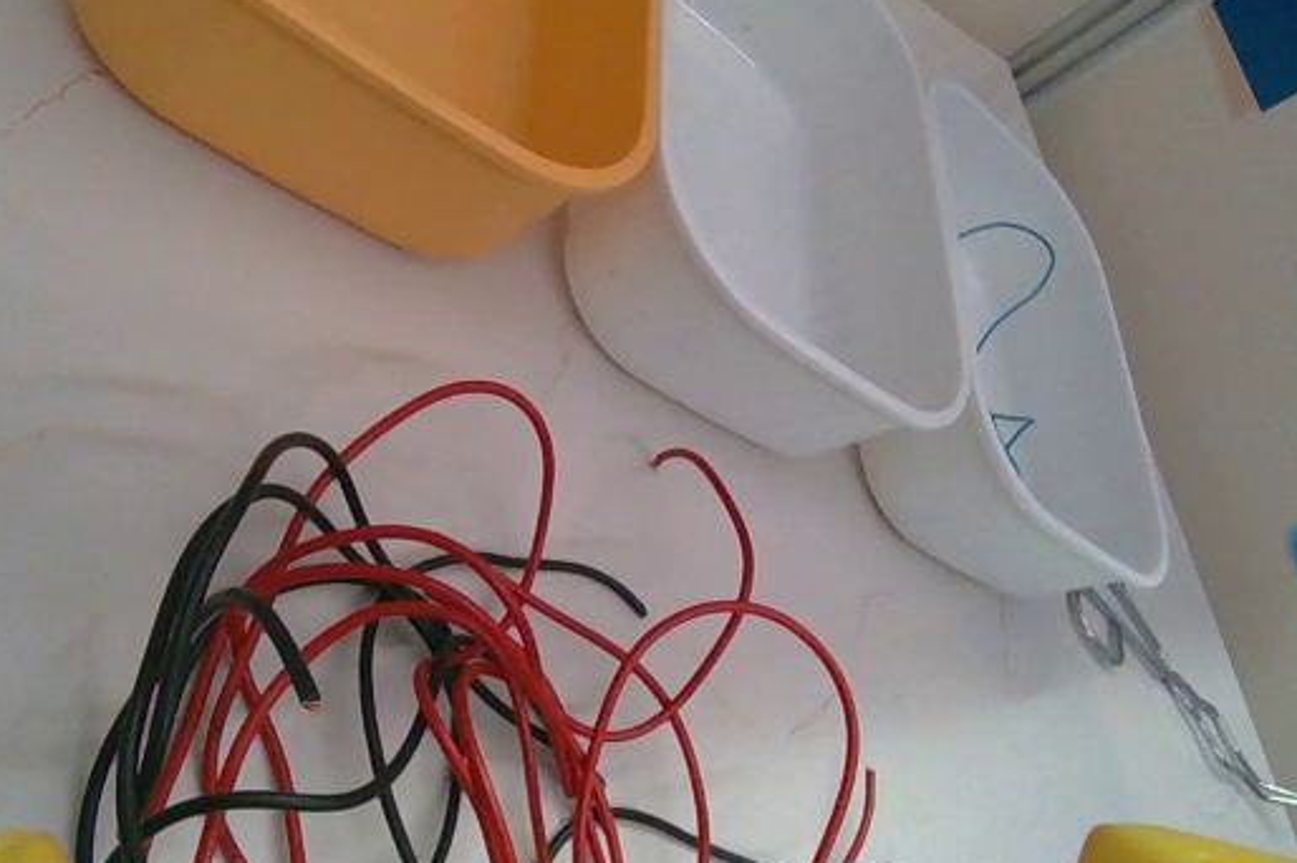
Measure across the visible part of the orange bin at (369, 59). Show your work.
True size ≈ 14.9 cm
Edge pixels: (122, 82), (657, 82)
Size in the image = 657 - 122 = 535 px
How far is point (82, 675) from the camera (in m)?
0.204
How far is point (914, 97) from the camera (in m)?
0.444
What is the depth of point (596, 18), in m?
0.339
